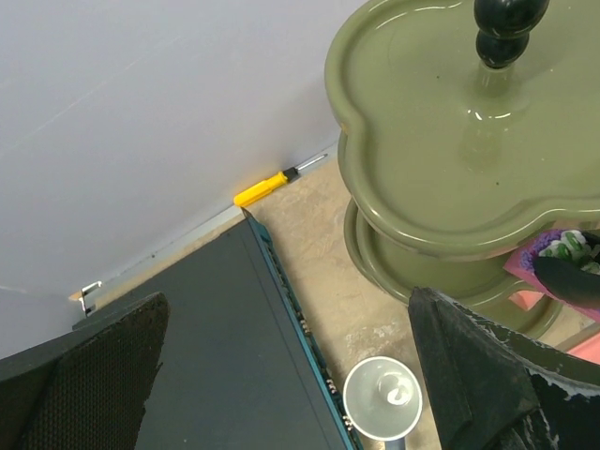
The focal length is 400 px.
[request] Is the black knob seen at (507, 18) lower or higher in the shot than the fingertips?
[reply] The black knob seen at (507, 18) is higher in the shot.
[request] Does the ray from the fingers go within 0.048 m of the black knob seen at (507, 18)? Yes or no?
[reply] no
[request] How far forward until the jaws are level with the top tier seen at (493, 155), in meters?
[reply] 0.095 m or so.
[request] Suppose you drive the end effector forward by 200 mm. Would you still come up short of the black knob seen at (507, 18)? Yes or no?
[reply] no
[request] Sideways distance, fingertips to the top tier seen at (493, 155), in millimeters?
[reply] Just about 104 mm to the right.
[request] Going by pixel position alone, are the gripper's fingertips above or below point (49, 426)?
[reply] The gripper's fingertips appear above point (49, 426) in the picture.
